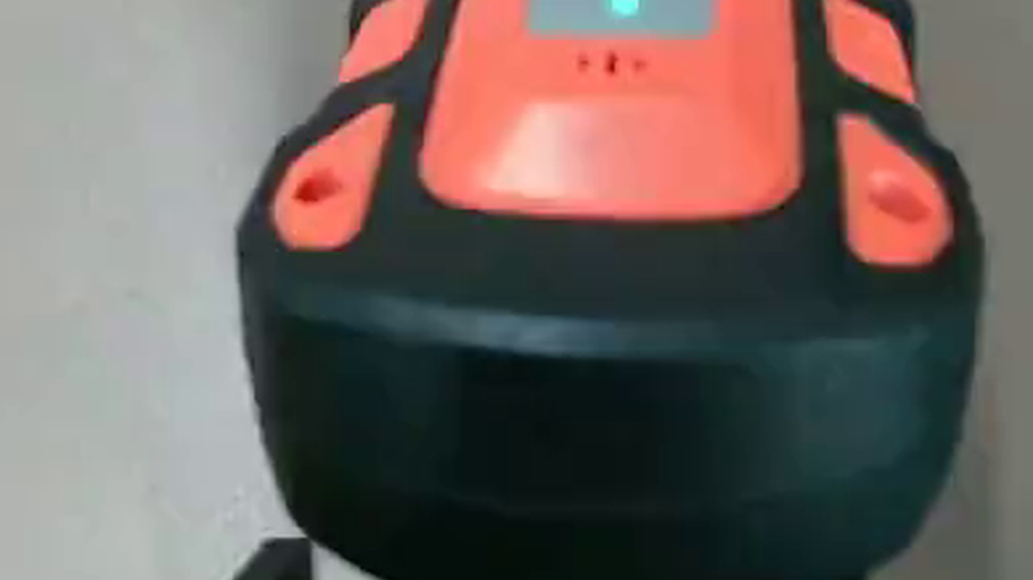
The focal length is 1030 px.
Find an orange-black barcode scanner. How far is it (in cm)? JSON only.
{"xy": [610, 244], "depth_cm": 8.3}
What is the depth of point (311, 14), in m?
0.16
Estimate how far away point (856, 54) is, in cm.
11.2
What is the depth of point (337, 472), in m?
0.08
